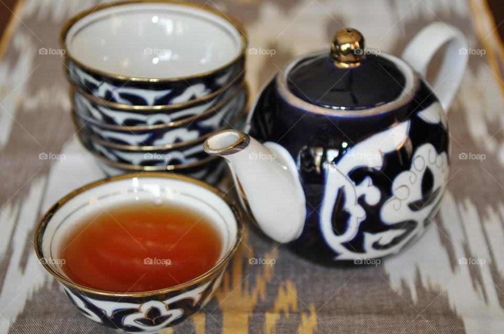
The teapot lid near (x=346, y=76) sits 0.453 metres from the camera.
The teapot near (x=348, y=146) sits 0.435 metres from the camera.
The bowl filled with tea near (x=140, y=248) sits 0.458 metres from the camera.
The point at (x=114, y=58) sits 0.569 metres from the camera.
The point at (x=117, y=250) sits 0.456 metres from the camera.
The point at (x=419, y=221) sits 0.461 metres from the camera.
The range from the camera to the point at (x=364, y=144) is 0.435 metres.
